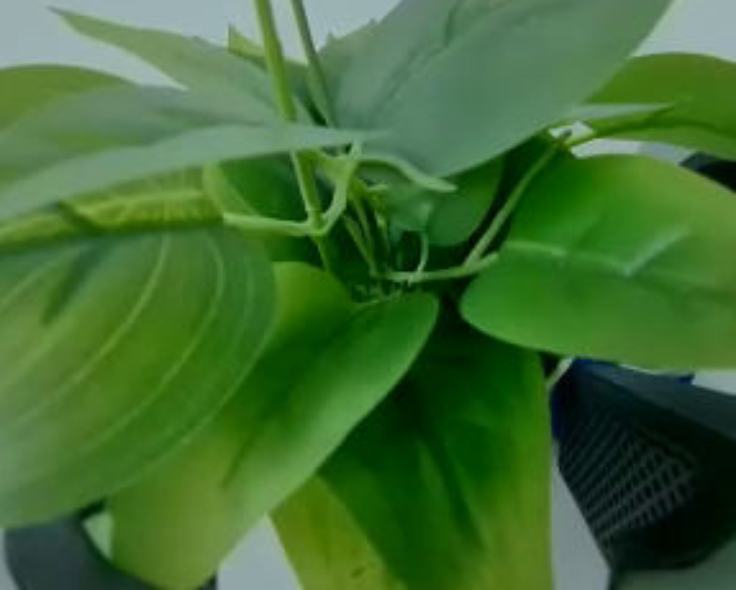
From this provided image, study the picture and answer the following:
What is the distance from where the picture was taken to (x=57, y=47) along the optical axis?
0.519 m

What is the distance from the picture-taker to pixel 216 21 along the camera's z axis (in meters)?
0.570

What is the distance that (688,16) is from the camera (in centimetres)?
53.8

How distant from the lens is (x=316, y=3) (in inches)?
23.17

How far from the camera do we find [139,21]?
0.534m
